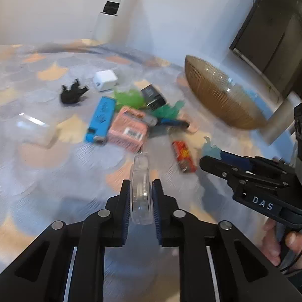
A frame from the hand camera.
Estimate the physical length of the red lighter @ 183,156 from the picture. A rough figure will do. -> 0.05 m
